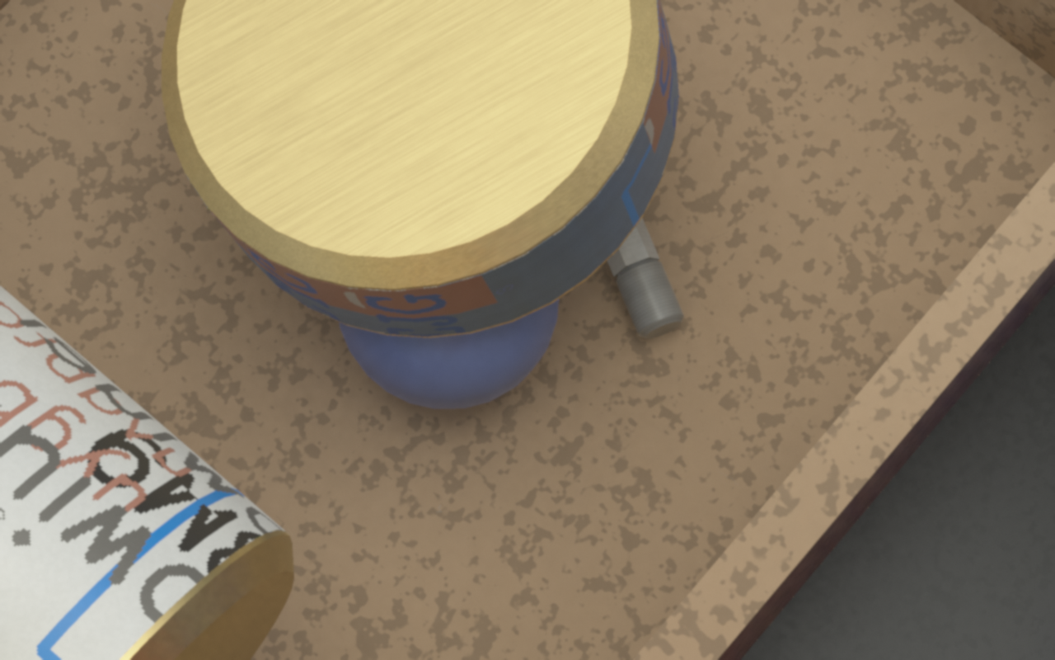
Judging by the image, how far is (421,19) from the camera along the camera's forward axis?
1.478 feet

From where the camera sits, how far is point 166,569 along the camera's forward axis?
1.291 feet

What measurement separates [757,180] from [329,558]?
4.28 inches

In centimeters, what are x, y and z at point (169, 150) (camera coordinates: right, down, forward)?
(-6.9, -3.4, 52.3)

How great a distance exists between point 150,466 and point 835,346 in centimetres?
15.7

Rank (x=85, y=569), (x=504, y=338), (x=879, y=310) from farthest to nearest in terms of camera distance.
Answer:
(x=879, y=310) > (x=504, y=338) > (x=85, y=569)

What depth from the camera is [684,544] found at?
50.3 cm

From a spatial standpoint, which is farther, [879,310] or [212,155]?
[879,310]

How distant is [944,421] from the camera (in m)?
0.514

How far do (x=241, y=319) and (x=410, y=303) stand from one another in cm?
7.5

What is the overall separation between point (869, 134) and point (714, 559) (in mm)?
88

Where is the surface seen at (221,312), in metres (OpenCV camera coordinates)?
(-0.058, -0.003, 0.515)

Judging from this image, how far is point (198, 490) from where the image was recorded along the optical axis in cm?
40.9

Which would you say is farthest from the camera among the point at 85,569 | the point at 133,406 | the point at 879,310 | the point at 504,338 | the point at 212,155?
the point at 879,310

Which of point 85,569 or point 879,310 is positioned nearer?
point 85,569

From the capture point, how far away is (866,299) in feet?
1.689

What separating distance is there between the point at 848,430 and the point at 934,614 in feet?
0.271

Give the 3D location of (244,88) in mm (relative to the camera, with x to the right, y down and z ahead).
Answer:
(-47, -40, 452)

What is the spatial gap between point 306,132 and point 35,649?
105 millimetres

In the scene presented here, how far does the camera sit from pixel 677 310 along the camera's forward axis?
0.506 metres

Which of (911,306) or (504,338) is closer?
(504,338)

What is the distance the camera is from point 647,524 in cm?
50.4

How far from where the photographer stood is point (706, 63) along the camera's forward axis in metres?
0.527
